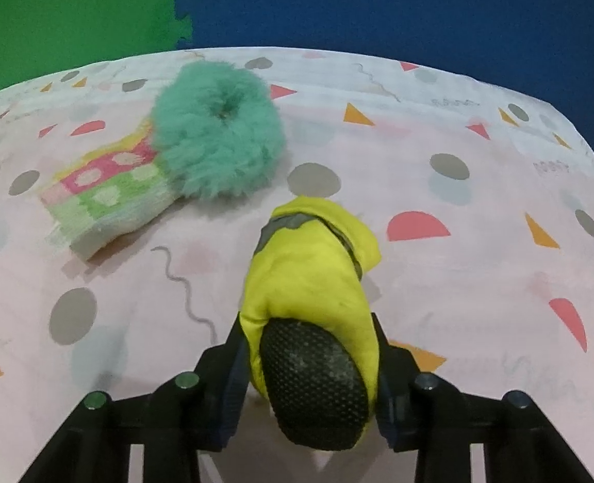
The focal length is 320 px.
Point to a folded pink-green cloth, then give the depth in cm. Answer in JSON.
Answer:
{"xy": [105, 194], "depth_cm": 13.9}

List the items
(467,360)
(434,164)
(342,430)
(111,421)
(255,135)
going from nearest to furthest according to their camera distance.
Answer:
(111,421), (342,430), (467,360), (255,135), (434,164)

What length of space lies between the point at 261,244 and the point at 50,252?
0.465ft

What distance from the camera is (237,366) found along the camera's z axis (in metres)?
0.09

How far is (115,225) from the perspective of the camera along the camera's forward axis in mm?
138

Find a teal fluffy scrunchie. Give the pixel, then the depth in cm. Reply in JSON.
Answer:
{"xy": [219, 143], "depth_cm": 14.8}

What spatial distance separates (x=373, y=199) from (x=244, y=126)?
85 millimetres

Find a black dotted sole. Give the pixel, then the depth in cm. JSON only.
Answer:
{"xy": [315, 385], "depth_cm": 8.5}

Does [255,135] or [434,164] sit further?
[434,164]

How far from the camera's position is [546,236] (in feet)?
0.56

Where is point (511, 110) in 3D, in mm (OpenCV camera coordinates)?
(262, -160, 297)

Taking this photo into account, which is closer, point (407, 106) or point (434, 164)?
point (434, 164)

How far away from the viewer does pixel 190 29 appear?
0.34 meters

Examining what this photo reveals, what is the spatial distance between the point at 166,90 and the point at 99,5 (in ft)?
1.18

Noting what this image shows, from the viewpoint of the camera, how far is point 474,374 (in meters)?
0.12

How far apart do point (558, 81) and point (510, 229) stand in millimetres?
361

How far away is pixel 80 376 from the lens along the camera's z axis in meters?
0.11

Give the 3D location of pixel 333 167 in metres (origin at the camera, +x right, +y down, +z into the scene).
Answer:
(0.023, -0.048, 0.200)

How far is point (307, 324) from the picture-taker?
94 mm

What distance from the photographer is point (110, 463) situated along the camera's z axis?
0.170 ft
